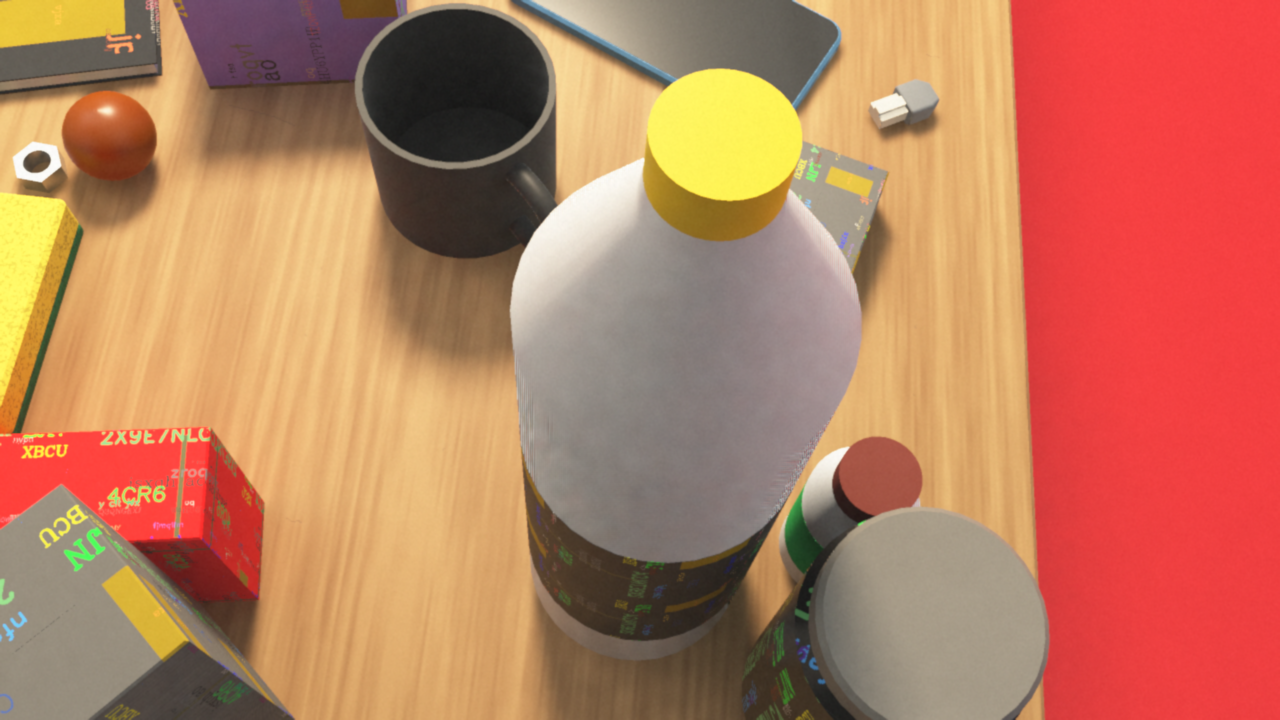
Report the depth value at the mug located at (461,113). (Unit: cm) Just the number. 60.6
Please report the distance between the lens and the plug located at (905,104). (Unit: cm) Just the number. 61.5
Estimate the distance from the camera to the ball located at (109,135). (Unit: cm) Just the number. 55.3
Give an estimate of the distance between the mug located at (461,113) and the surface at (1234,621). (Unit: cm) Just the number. 92.0
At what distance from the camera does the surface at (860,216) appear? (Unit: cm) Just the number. 56.8
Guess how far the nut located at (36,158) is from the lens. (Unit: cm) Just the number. 58.2
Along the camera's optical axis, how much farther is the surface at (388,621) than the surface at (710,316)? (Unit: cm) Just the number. 24.2
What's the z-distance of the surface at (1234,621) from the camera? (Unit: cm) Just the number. 116.7
